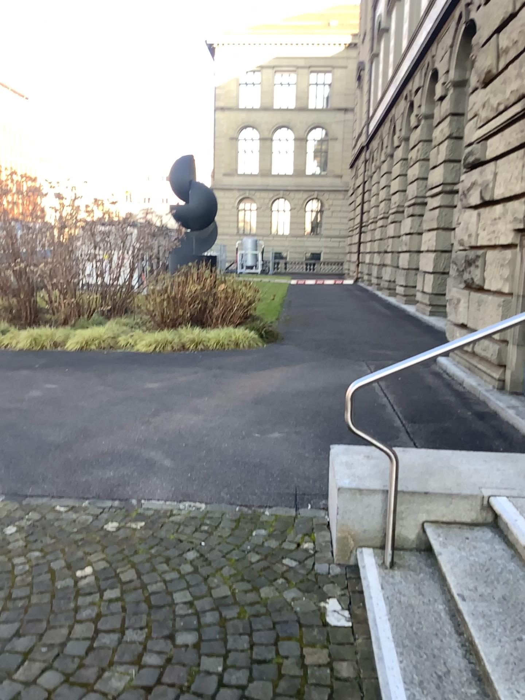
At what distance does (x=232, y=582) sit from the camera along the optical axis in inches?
113

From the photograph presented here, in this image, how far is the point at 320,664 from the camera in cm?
231

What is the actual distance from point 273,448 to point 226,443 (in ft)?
1.32

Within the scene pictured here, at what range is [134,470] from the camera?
14.4ft

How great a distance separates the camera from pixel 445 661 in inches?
85.4

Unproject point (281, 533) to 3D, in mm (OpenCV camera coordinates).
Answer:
(120, 1130, 3424)

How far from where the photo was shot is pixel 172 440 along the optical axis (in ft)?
16.3

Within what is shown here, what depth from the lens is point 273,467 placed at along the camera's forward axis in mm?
4473

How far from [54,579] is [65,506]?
926 mm

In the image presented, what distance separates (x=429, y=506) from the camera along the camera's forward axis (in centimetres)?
293

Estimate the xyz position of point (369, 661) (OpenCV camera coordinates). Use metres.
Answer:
(0.43, 1.29, 2.33)

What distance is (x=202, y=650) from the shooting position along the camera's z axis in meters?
2.38

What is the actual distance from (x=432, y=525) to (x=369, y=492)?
0.35 meters

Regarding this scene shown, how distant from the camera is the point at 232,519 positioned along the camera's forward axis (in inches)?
142

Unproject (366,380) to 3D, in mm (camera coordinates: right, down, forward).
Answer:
(476, 171, 2623)

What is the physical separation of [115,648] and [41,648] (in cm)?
30

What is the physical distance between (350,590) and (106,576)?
1222 millimetres
